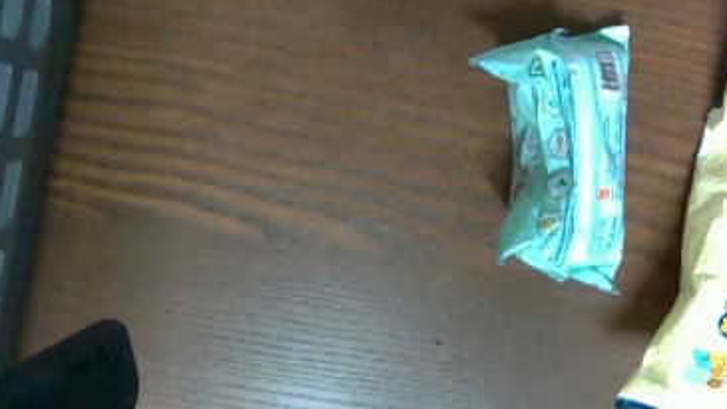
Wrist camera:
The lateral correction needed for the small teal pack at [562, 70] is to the right.
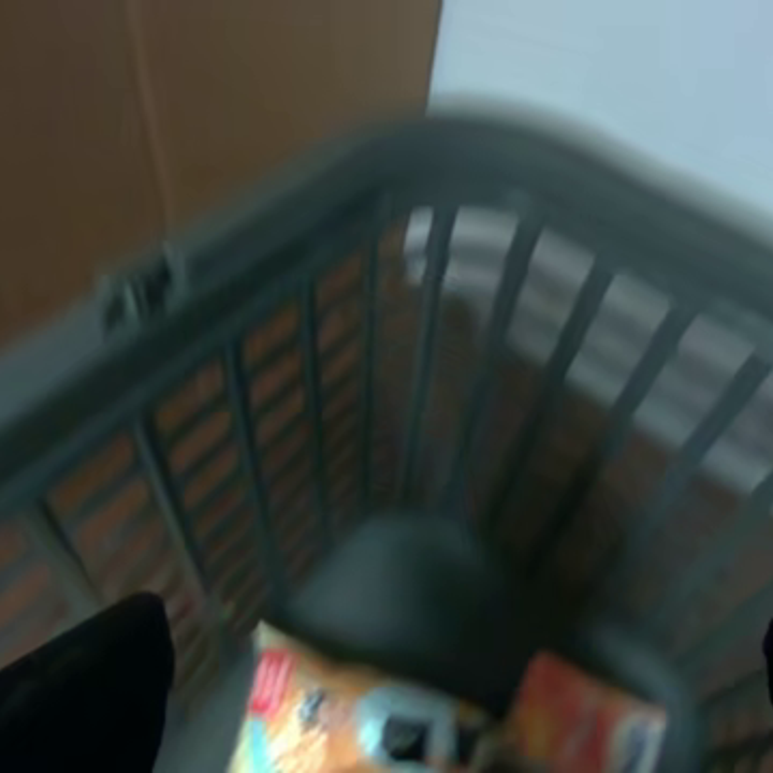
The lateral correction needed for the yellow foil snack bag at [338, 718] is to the left.
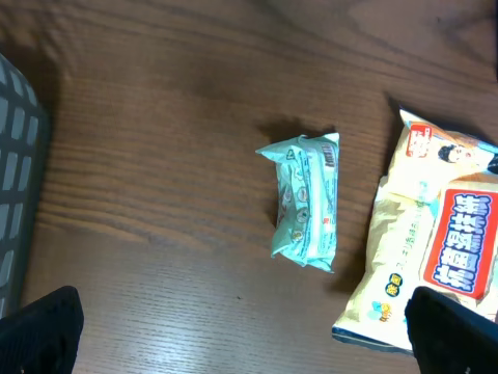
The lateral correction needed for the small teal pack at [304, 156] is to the right.
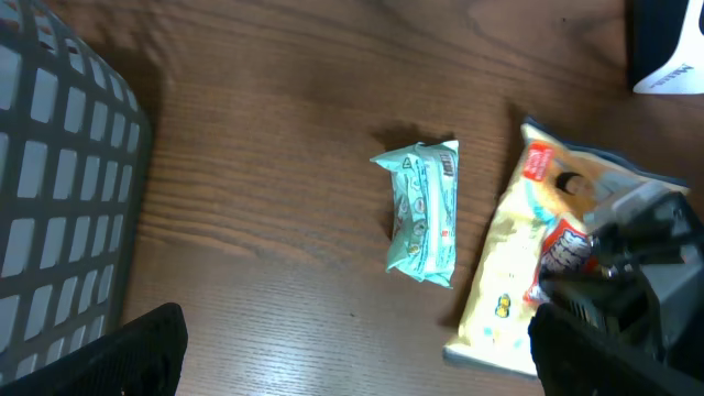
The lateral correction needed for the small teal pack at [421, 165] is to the right.
